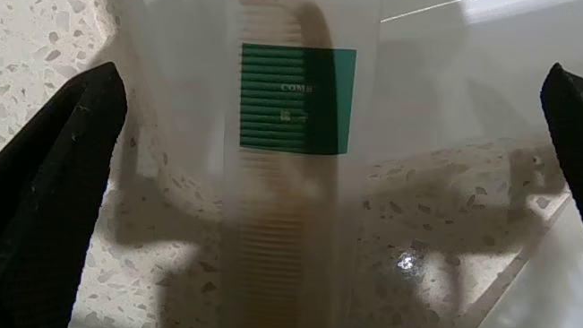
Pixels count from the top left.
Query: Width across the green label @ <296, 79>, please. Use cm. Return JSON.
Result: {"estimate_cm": 2.8}
